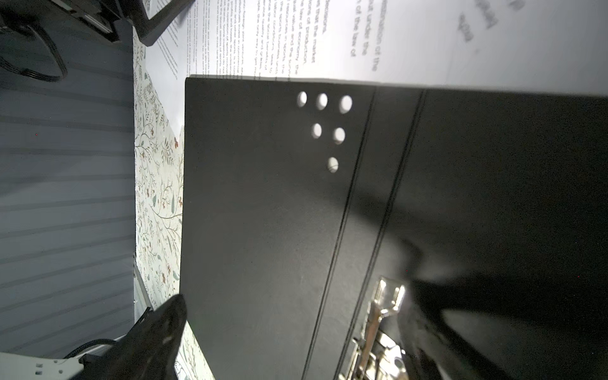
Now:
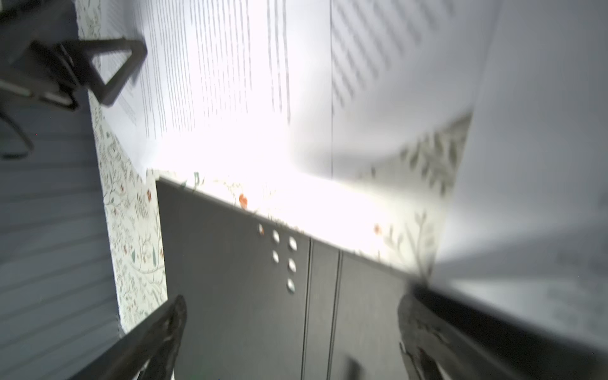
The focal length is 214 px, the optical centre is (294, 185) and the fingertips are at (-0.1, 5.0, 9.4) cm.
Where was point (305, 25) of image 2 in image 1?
out of view
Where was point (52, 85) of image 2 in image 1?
[93, 6]
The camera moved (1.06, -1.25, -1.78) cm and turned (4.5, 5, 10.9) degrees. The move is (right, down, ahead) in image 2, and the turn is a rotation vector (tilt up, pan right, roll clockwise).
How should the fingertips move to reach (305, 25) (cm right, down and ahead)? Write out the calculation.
Same point in image 1: out of view, so can't triangulate
Estimated depth ≈ 11.7 cm
Right of the camera ≈ 0.6 cm
Down from the camera ≈ -8.2 cm
Offset = (right, down, depth) - fingertips = (0.6, -8.2, 11.7) - (-0.1, 5.0, 9.4) = (0.7, -13.2, 2.3) cm
Between the fingers? no
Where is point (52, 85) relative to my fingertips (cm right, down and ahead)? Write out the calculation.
Same point in image 1: (93, 6)
Lens distortion: small, but non-square pixels can throw off triangulation
Estimated depth ≈ 18.7 cm
Right of the camera ≈ -21.2 cm
Down from the camera ≈ -8.3 cm
Offset = (right, down, depth) - fingertips = (-21.2, -8.3, 18.7) - (-0.1, 5.0, 9.4) = (-21.1, -13.3, 9.3) cm
Between the fingers? no
